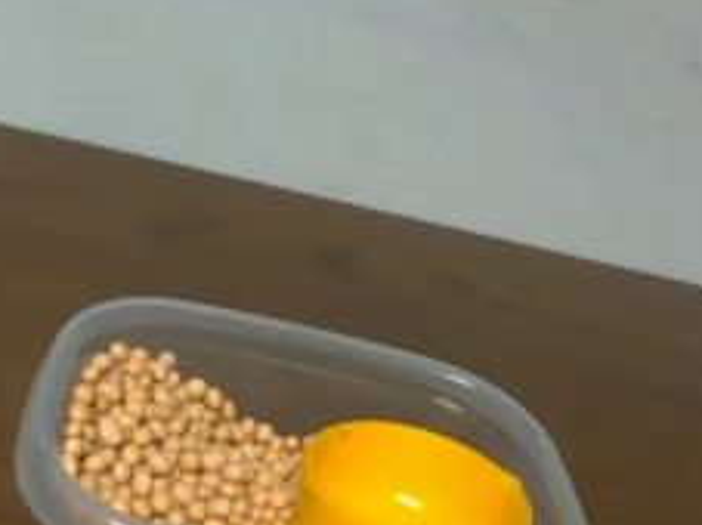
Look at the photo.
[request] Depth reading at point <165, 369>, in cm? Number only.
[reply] 31.7
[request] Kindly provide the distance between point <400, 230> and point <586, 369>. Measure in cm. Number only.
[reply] 14.3
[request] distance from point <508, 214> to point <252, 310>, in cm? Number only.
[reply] 22.9
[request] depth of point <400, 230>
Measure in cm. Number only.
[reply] 62.6
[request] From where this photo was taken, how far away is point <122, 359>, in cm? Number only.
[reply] 30.7
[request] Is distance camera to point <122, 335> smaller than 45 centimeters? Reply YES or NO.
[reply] YES.
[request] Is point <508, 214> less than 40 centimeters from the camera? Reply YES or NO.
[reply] NO.
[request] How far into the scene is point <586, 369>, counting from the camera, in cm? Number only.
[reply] 54.6
